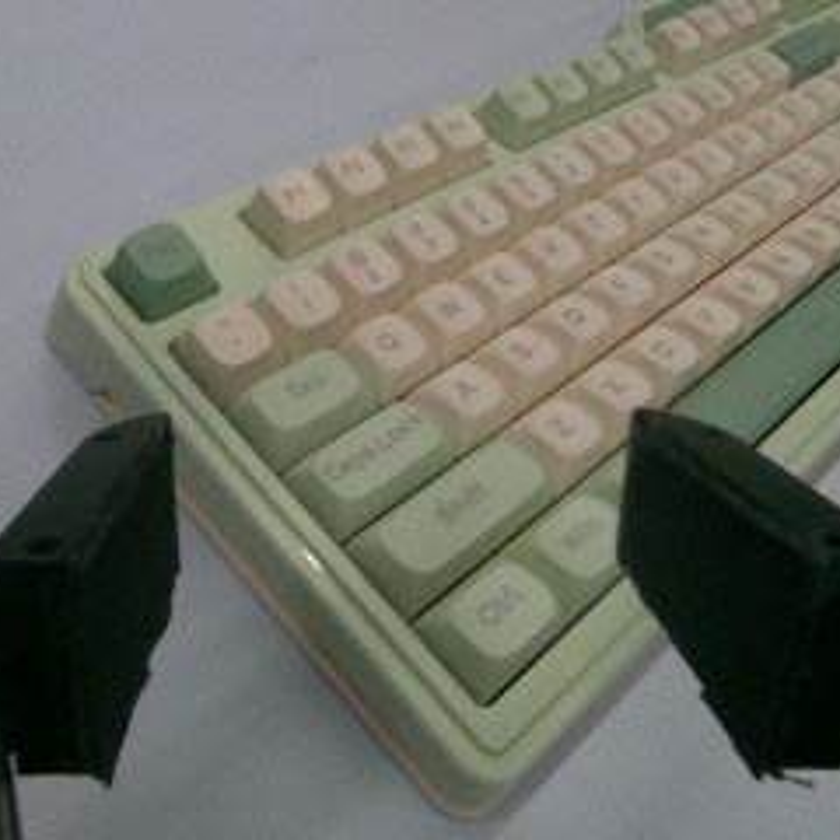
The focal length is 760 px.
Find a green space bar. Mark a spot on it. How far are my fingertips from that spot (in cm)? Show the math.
Where the fingertips would meet: pixel (387, 471), depth ≈ 11.4 cm
Green space bar: pixel (757, 386), depth ≈ 17.3 cm
Ahead = object depth - fingertip depth = 17.3 - 11.4 = 5.9 cm
Right of the fingertips ≈ 9.0 cm
Down from the fingertips ≈ -1.5 cm
Straight-line distance = √(ahead² + right² + down²) = √(5.9² + 9.0² + (-1.5)²) = 10.9 cm
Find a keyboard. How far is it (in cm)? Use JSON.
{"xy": [694, 225], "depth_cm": 20.6}
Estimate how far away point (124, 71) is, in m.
0.29
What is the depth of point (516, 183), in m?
0.20
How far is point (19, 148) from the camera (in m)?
0.25
